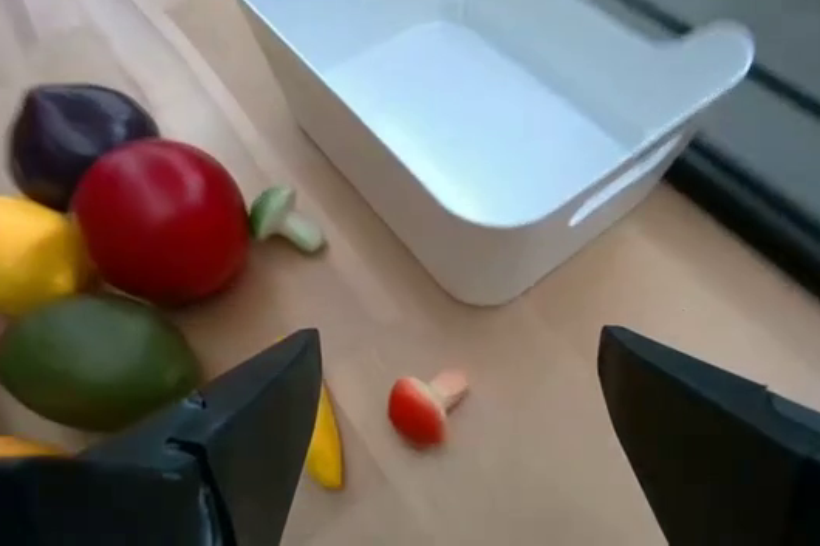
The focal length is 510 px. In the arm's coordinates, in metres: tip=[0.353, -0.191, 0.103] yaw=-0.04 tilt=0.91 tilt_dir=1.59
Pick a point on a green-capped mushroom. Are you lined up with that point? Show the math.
Green-capped mushroom: at (274, 218)
Going straight down, the gripper lands at: (455, 456)
Gap right in the picture: about -0.078 m
Gap up in the picture: about 0.099 m
Picture right, in the arm's axes = (cos(yaw), sin(yaw)) = (cos(-0.04), sin(-0.04)) = (0.999, -0.040)
Picture up, in the arm's axes = (-sin(yaw), cos(yaw)) = (0.040, 0.999)
Move = gap right * picture right + gap up * picture up = -0.078 * (0.999, -0.040) + 0.099 * (0.040, 0.999) = (-0.074, 0.102) m
Target = tip + move = (0.353, -0.191) + (-0.074, 0.102) = (0.279, -0.089) m
Distance to move = sqrt((-0.074)^2 + 0.102^2) = 0.126 m
Lined up (within 0.02 m)? 0.126 >= 0.02, so no
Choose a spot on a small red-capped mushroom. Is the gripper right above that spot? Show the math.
Small red-capped mushroom: at (421, 401)
Going straight down, the gripper lands at: (455, 456)
Gap right in the picture: about -0.013 m
Gap up in the picture: about 0.017 m
Picture right, in the arm's axes = (cos(yaw), sin(yaw)) = (cos(-0.04), sin(-0.04)) = (0.999, -0.040)
Picture up, in the arm's axes = (-sin(yaw), cos(yaw)) = (0.040, 0.999)
Move = gap right * picture right + gap up * picture up = -0.013 * (0.999, -0.040) + 0.017 * (0.040, 0.999) = (-0.012, 0.018) m
Target = tip + move = (0.353, -0.191) + (-0.012, 0.018) = (0.341, -0.173) m
Distance to move = sqrt((-0.012)^2 + 0.018^2) = 0.022 m
Lined up (within 0.02 m)? 0.022 >= 0.02, so no
